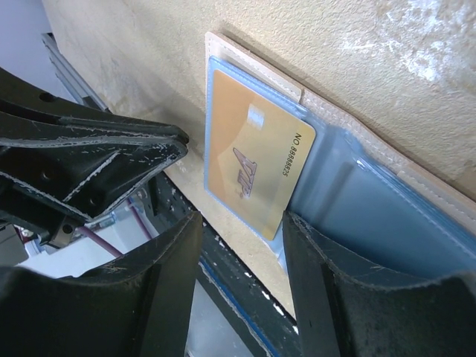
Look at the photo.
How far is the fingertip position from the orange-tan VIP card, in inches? 1.6 inches
